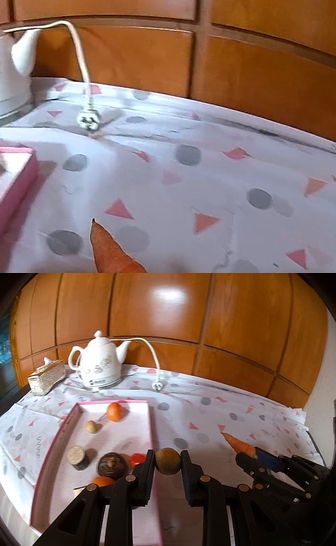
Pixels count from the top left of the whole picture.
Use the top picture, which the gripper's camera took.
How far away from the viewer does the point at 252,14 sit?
41.0 centimetres

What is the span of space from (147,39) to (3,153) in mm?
298

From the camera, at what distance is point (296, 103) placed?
44.6 centimetres

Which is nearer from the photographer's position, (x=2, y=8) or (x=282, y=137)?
(x=282, y=137)

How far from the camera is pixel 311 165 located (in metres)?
0.39

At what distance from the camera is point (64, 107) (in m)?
0.48

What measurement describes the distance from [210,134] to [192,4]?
0.696ft

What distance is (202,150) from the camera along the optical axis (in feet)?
1.13

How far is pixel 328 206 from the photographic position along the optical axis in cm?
31.2

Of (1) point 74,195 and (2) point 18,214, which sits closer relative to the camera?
(2) point 18,214

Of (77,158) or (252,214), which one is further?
(77,158)

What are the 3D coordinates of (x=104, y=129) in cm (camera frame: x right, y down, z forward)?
(-9.1, -1.2, 41.4)

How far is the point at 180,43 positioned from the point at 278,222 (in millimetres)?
317

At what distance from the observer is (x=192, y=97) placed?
50.3 centimetres

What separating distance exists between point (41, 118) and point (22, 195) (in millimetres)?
205

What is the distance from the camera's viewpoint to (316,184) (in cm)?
31.5

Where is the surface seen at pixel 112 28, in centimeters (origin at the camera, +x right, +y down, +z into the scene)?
(-9.0, -19.5, 47.8)
